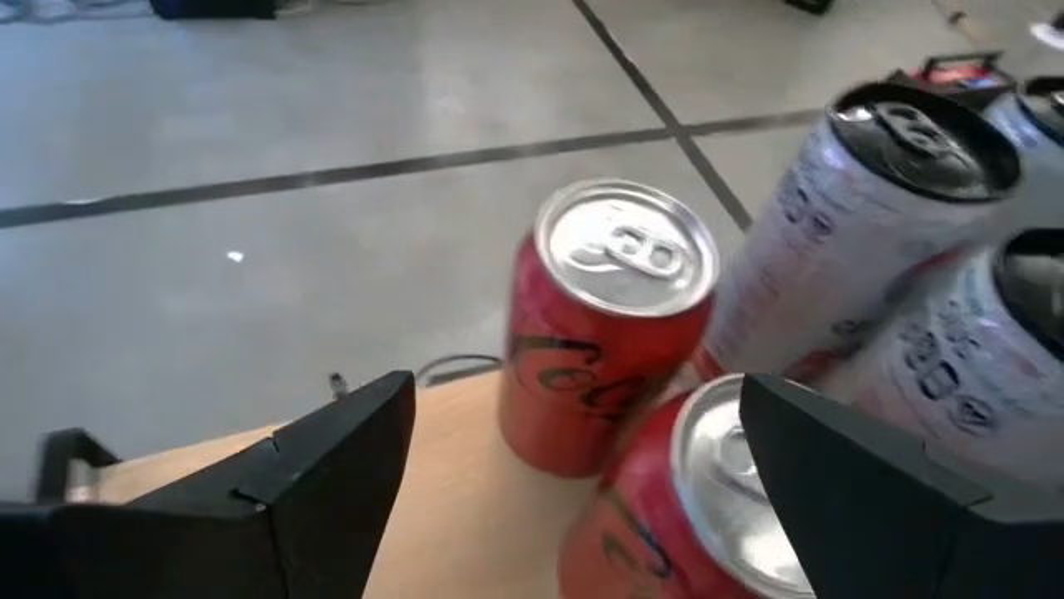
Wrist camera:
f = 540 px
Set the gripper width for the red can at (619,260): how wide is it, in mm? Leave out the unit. 56
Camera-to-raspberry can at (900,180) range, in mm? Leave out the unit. 144
